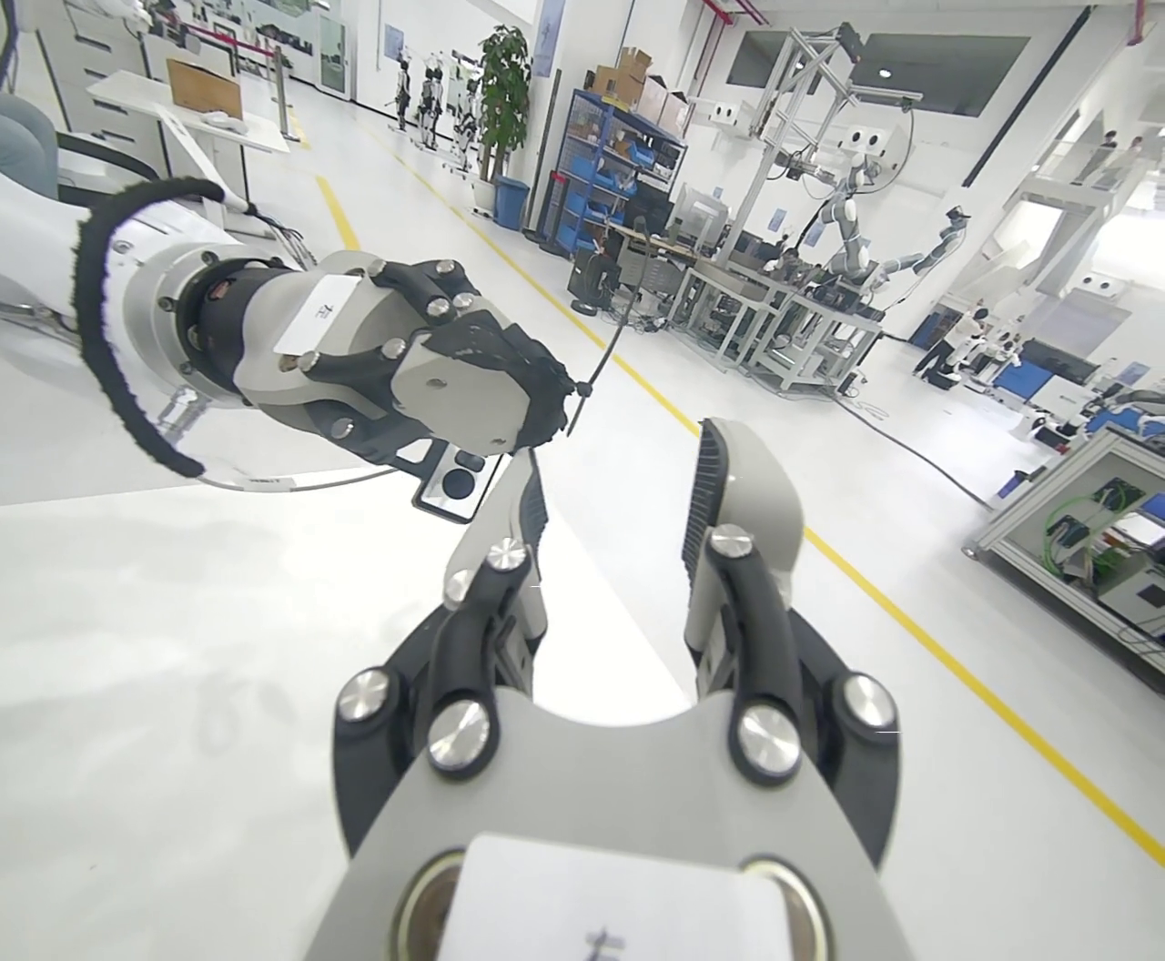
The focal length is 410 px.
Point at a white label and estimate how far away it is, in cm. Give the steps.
Location: (528, 899)
Opposite edges: (454, 897), (782, 897)
Size in the image = 782 - 454 = 328 px
Physical size: about 3.5 cm
Depth = focal length * physical size / size in the image = 410 * 3.5 / 328 = 4.4 cm
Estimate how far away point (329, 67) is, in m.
5.25
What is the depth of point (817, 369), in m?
4.03
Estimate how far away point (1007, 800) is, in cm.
123.9
